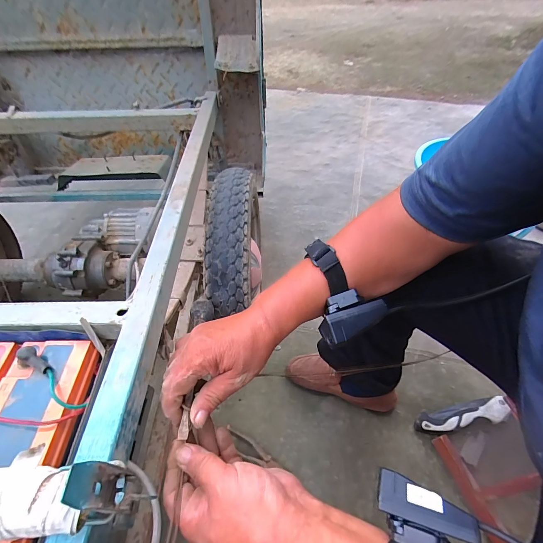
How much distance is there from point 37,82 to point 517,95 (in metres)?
1.032

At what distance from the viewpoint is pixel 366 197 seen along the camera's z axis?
1200mm

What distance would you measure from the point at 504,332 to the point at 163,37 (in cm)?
90.5

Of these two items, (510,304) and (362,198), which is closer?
(510,304)

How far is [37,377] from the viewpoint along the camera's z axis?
11.37 inches

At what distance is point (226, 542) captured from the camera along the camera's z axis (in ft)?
0.723

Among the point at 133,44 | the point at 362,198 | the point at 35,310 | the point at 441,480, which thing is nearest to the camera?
the point at 35,310

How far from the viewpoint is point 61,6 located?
2.198ft

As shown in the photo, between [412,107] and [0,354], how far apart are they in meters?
2.096

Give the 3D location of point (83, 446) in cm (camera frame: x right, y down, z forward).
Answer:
(-15.2, 14.2, 23.6)

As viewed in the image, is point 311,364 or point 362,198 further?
point 362,198

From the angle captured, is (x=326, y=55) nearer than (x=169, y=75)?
No

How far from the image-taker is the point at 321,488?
0.595m

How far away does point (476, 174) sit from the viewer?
22.7cm

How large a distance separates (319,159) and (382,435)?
3.955 feet

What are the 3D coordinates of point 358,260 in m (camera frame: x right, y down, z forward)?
(0.092, -0.012, 0.308)

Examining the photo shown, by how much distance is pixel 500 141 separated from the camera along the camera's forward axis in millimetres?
208

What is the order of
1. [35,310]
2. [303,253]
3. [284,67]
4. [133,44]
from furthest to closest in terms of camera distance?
[284,67] > [303,253] > [133,44] > [35,310]

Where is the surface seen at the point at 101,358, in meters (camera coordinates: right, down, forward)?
(-0.190, 0.098, 0.327)

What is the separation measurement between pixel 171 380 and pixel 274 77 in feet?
8.539

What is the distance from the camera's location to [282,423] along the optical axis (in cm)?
67.1

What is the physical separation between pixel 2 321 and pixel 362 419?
2.202 feet

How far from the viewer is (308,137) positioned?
1536 mm
